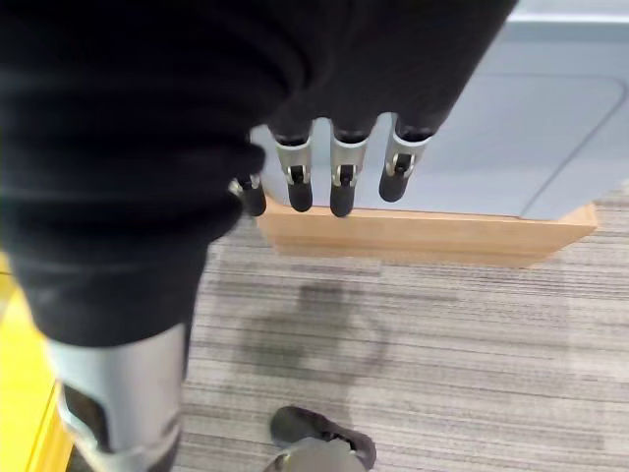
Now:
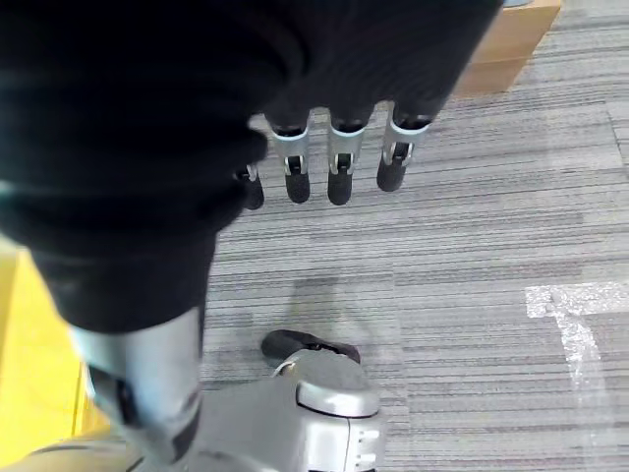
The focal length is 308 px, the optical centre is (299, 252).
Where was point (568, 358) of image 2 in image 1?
out of view
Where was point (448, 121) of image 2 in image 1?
[460, 287]
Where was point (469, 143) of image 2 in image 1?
[481, 317]
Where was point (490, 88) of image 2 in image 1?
[510, 262]
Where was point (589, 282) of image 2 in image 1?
out of view
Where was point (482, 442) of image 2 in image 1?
out of view
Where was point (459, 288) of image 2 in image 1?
out of view
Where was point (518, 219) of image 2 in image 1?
[530, 428]
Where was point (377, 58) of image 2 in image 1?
on the gripper
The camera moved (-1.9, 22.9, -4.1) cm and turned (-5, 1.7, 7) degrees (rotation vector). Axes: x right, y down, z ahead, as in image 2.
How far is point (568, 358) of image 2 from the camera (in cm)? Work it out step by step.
Match in image 1: out of view, so can't triangulate
Estimated depth: about 47.1 cm
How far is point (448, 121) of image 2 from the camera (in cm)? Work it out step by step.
Match in image 1: (460, 287)
Lens distortion: small
Corrected for the turn = (460, 287) rotated by (5, -1.7, -7) degrees = (449, 241)
Parallax in y = 241 - 121 = 120 px
Pixels from centre = 241 - 252 = -11 px
Depth = (focal length * move down - pixels from centre * move ahead) / parallax = (308 * 22.9 - (-11) * (-4.1)) / 120 = (7053.2 - 45.1) / 120 = 7008.1 / 120 = 58.4 cm
